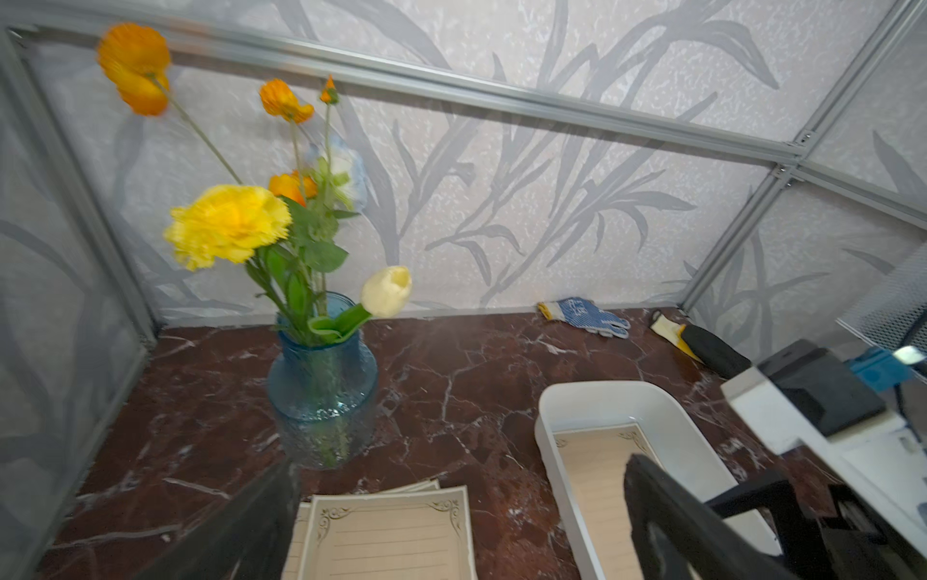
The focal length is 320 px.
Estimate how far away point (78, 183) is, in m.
0.385
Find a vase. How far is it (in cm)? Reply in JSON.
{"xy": [320, 379], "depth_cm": 33.8}
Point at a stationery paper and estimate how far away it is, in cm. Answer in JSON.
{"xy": [397, 490], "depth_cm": 41.1}
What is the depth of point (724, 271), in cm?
83.7
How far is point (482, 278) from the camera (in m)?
0.690
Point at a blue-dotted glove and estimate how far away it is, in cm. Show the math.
Position in the image: (574, 311)
Edge pixels: (543, 302), (629, 328)
Apparent size = √((629 - 543)² + (328 - 302)²) = 90 px
True size ≈ 20.2 cm
Depth = focal length · true size / apparent size = 320 · 20.2 / 90 = 71.8 cm
